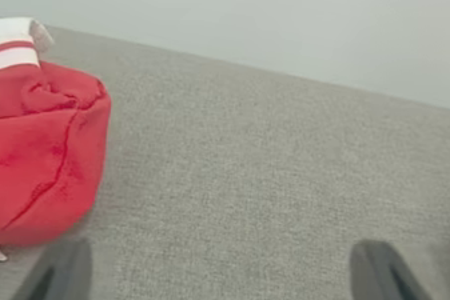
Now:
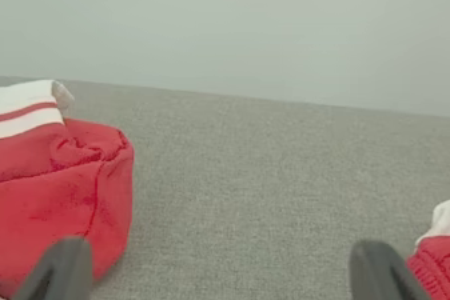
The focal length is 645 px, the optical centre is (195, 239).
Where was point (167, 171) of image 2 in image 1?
[146, 130]
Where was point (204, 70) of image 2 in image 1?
[197, 33]
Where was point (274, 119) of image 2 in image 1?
[263, 89]
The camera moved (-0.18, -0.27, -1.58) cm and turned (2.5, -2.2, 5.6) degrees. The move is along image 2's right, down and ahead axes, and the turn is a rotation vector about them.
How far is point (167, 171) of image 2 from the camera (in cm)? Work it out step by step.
In image 1: (146, 130)
Lens distortion: small
Without the rotation = (146, 130) rotated by (-2.5, 2.2, -5.6) degrees = (162, 163)
Parallax in y = 163 − 171 = -8 px, too small to triangulate
Estimated depth ≈ 36.7 cm
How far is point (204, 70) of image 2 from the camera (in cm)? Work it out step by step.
In image 1: (197, 33)
Lens distortion: small
Without the rotation = (197, 33) rotated by (-2.5, 2.2, -5.6) degrees = (203, 63)
Parallax in y = 63 − 70 = -7 px, too small to triangulate
Estimated depth ≈ 66.4 cm
